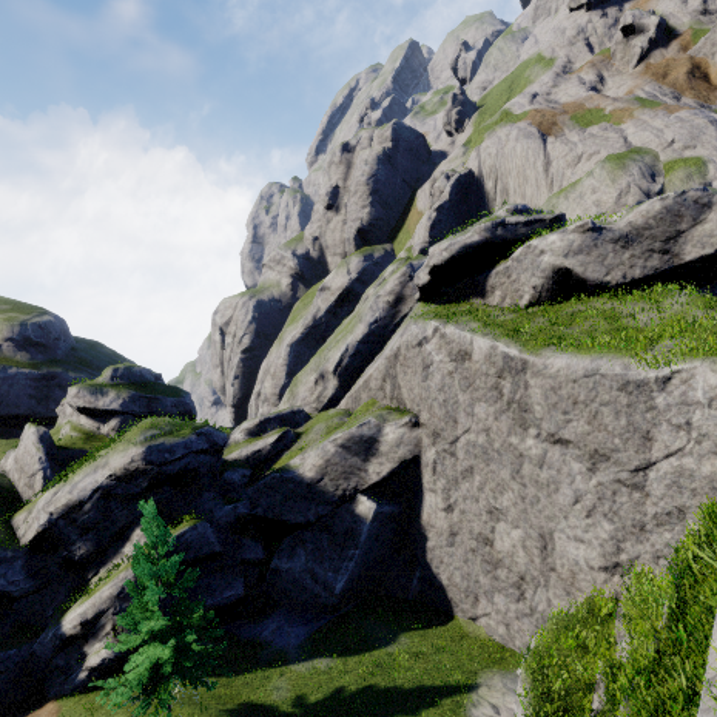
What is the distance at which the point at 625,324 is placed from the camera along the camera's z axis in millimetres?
23798

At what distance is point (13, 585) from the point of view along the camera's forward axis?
26.3 metres

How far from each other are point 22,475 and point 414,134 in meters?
67.1

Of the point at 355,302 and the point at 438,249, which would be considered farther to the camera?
the point at 355,302

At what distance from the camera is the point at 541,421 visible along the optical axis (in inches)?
873

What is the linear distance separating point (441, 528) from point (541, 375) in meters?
13.3

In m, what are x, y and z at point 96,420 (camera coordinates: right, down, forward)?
(-19.22, 4.51, 35.94)

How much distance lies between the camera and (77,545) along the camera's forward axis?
88.3 feet

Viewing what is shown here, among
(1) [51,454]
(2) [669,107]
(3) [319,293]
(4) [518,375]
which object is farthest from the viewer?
(3) [319,293]

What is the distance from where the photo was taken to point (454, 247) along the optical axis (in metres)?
30.3

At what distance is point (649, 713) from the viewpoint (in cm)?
1087

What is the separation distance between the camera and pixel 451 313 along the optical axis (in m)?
30.4

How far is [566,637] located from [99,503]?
76.7 ft

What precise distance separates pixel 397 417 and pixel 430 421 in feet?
8.51

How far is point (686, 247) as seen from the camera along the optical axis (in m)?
27.5

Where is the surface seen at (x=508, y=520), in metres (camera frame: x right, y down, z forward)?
(7.61, 8.22, 25.08)

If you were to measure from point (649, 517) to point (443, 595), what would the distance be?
51.7 ft

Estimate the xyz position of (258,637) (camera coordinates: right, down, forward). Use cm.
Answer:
(-605, 1685, 2957)

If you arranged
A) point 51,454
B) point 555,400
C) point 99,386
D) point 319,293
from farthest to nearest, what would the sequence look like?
point 319,293
point 99,386
point 51,454
point 555,400

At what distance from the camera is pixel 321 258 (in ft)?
242

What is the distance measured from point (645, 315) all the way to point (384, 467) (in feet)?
55.4

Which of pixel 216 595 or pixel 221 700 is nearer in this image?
pixel 221 700
